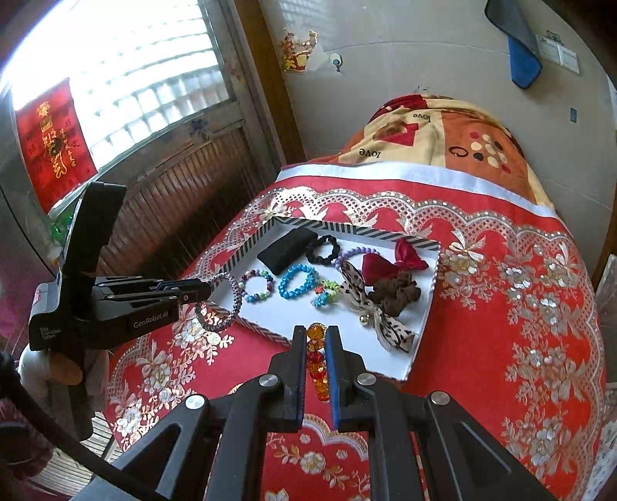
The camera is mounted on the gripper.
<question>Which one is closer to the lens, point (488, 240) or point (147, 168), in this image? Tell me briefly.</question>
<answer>Pretty sure it's point (488, 240).</answer>
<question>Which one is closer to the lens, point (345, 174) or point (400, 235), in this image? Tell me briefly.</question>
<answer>Pretty sure it's point (400, 235).</answer>
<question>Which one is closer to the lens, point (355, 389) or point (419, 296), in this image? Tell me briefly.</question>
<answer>Pretty sure it's point (355, 389).</answer>
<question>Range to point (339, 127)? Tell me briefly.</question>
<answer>I'd say 0.742 metres.</answer>
